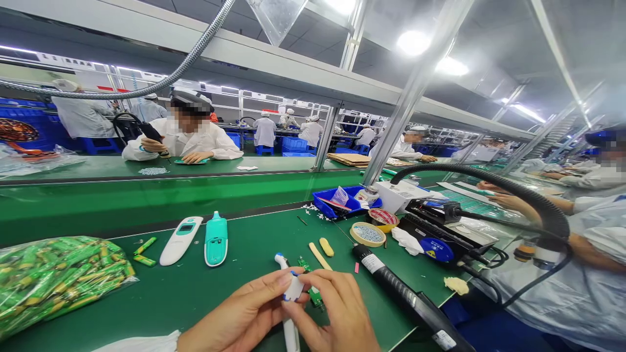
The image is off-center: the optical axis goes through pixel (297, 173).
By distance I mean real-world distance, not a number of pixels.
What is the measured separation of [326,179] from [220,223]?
71.5 centimetres

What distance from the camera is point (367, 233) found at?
40.6 cm

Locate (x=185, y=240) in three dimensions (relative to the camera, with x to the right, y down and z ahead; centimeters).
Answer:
(-23.1, 18.2, 31.1)

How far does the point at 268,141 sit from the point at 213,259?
10.541ft

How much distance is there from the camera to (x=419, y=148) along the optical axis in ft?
24.21

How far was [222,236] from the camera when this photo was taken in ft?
1.07

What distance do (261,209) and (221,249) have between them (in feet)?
0.59

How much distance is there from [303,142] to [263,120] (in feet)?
3.32

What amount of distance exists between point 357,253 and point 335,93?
0.74 m

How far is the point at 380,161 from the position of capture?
0.54 m

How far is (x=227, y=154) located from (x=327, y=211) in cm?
72.0

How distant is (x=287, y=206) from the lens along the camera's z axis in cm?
48.8

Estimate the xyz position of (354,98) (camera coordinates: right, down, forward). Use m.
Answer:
(0.250, -0.444, 0.662)

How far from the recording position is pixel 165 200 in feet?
2.40

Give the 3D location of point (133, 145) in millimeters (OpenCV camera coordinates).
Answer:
(-732, -169, 670)

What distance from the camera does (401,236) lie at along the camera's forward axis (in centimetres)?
39.4

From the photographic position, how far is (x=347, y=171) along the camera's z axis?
3.256 ft

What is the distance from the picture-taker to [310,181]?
931 millimetres
